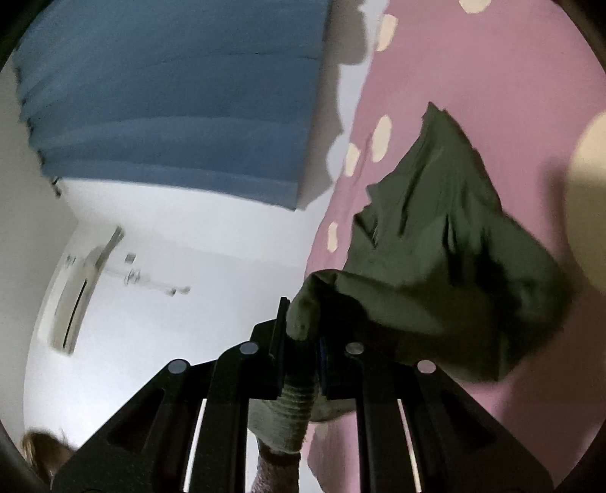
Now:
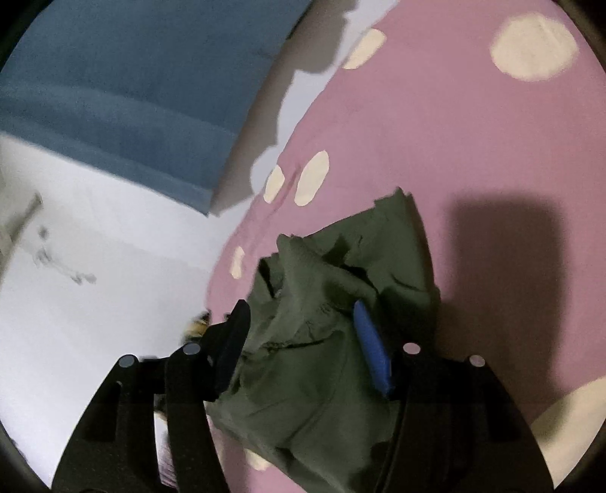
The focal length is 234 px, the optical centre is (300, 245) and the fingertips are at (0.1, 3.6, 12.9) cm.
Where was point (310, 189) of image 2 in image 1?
[382, 145]
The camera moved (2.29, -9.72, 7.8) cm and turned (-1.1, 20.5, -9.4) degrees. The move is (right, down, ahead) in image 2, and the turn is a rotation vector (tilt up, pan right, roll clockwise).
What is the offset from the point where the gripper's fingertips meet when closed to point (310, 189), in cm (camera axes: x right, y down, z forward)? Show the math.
In image 1: (382, 145)
Lens distortion: too large to triangulate
Depth by eye ≈ 35.9 cm
Right of the camera = (x − centre x) × depth / focal length = (310 − 300) × 35.9 / 234 = 1.5 cm
Down from the camera = (y − centre y) × depth / focal length = (189 − 245) × 35.9 / 234 = -8.6 cm
Offset = (right, down, depth) − fingertips = (1.5, -8.6, 35.9) − (0.1, 3.6, 12.9) = (1.4, -12.2, 23.0) cm
Between the fingers? no
